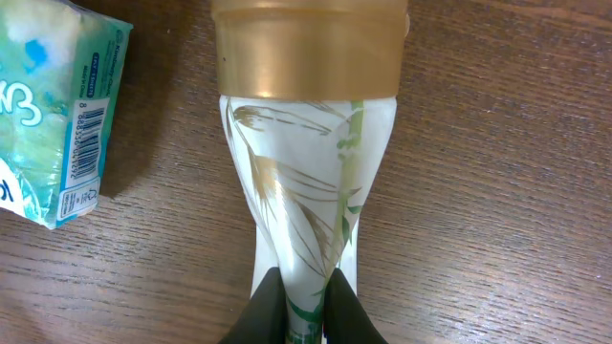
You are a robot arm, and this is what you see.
The gold cap at column 308, row 53 lies roughly 2.6 in from the fingertips.
